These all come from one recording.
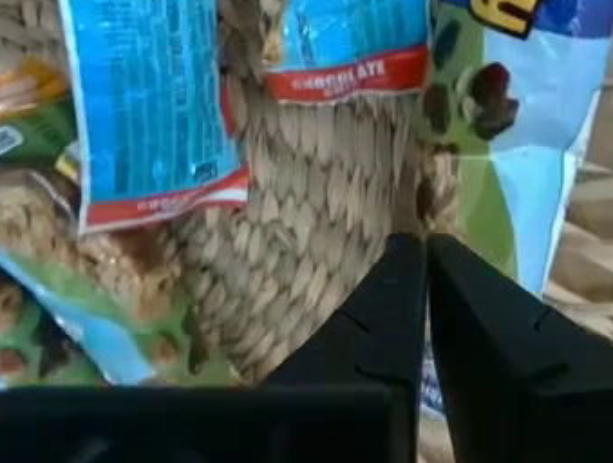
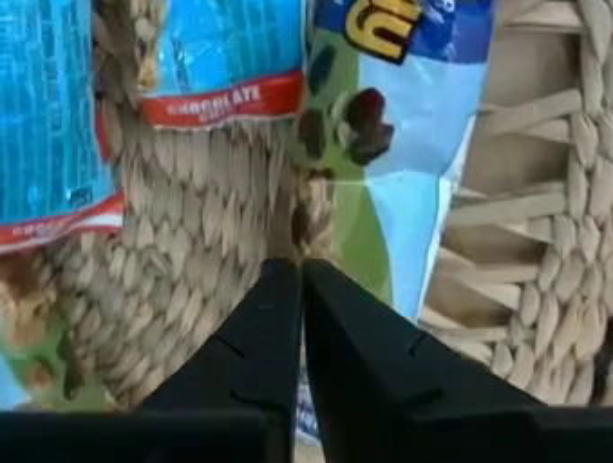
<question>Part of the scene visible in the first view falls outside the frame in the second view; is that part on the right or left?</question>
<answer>left</answer>
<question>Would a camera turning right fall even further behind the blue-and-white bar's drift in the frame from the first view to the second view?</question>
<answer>yes</answer>
